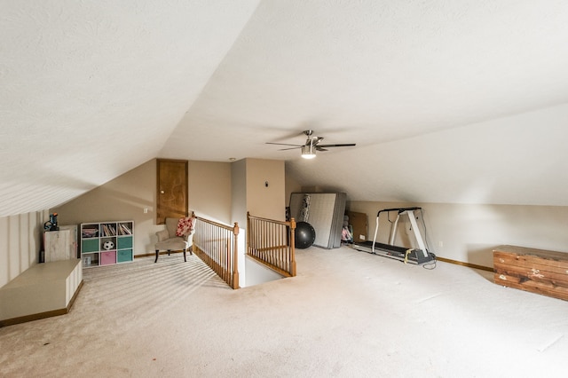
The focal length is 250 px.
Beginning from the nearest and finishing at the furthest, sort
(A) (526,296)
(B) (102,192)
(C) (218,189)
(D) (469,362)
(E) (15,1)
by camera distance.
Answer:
1. (E) (15,1)
2. (D) (469,362)
3. (A) (526,296)
4. (B) (102,192)
5. (C) (218,189)

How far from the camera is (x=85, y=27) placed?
66cm

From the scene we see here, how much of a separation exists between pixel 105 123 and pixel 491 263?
5.84 meters

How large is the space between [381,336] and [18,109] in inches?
122

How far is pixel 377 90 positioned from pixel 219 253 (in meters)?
3.70

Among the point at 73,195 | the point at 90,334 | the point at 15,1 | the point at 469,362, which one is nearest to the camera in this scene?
the point at 15,1

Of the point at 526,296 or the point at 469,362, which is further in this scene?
the point at 526,296

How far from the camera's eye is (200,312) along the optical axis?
121 inches

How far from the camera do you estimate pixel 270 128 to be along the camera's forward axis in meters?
3.51

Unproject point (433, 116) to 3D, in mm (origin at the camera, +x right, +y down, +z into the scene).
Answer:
(1809, -875, 3062)

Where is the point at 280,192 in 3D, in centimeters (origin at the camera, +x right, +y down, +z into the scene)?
(-10, 10, 652)

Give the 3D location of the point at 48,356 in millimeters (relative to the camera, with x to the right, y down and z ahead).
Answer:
(-2138, 1518, 2297)

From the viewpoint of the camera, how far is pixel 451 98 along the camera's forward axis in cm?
249

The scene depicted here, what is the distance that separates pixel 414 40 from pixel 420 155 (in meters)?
3.26

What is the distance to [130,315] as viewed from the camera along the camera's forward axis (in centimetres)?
304

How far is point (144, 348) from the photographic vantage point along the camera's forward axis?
240 cm

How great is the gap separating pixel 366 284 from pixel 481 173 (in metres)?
2.56

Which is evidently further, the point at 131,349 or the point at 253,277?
the point at 253,277

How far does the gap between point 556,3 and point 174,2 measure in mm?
1793

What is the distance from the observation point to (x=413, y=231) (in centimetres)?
558

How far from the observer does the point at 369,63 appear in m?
1.80

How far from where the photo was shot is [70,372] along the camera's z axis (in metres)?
2.10

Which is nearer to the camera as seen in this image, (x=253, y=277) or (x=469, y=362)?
(x=469, y=362)
